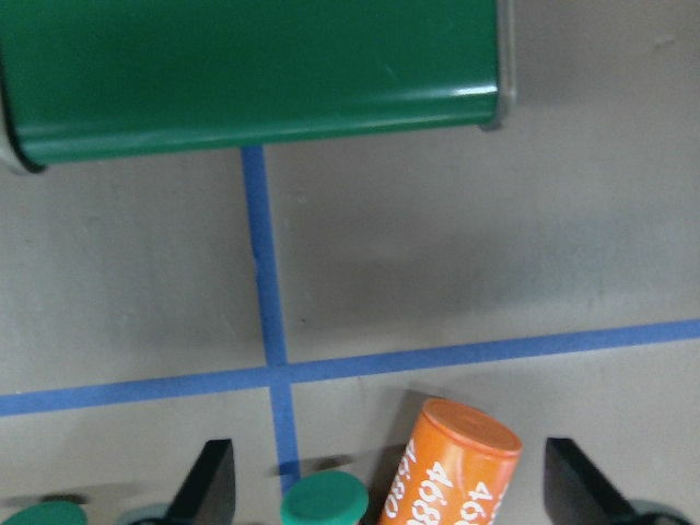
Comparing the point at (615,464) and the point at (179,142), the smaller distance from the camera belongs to the point at (179,142).
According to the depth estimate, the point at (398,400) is 246 mm from the camera.
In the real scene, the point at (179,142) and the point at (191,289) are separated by 90 mm, point to point.
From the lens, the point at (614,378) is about 254 mm away.
